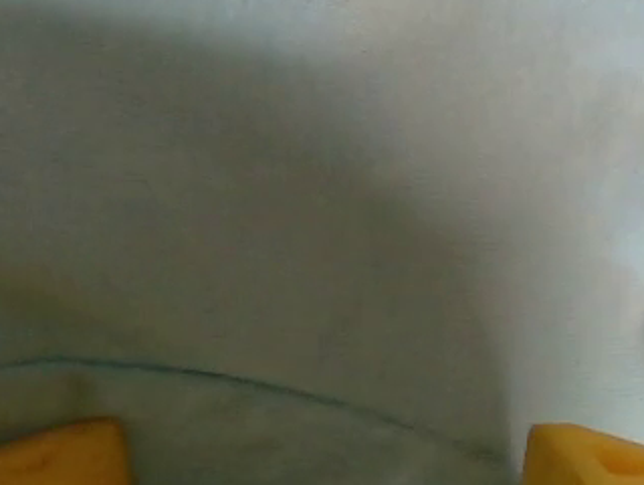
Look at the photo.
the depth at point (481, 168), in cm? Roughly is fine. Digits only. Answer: 12
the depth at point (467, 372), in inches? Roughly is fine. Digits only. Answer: 5
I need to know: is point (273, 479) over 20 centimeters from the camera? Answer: nope
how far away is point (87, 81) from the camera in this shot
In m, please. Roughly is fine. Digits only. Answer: 0.09
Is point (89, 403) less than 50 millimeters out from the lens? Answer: nope
